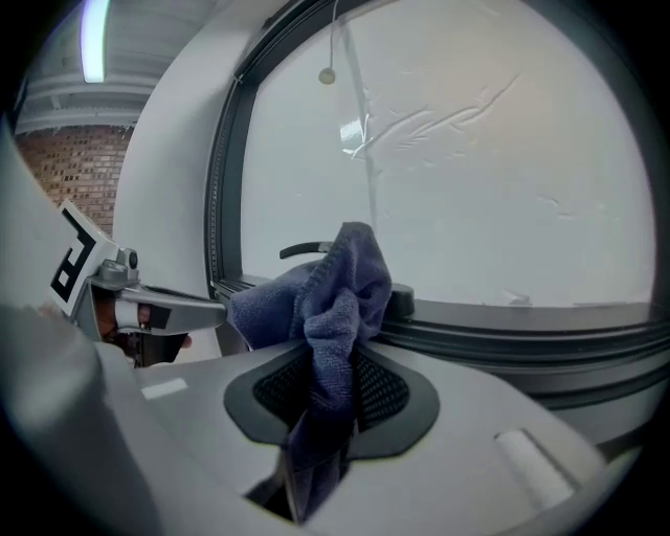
the depth at the spot at pixel (332, 363)? -> 85 millimeters
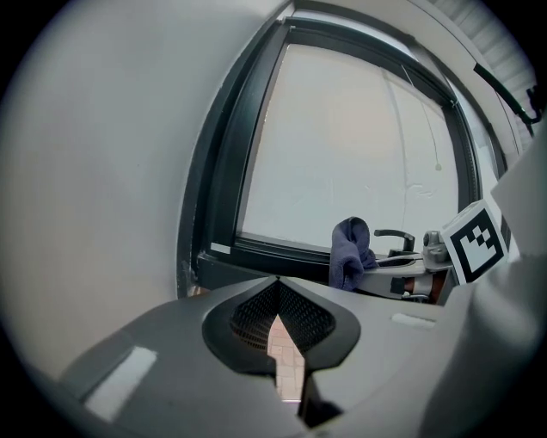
the depth at the spot at pixel (224, 102)? -> 185 millimeters
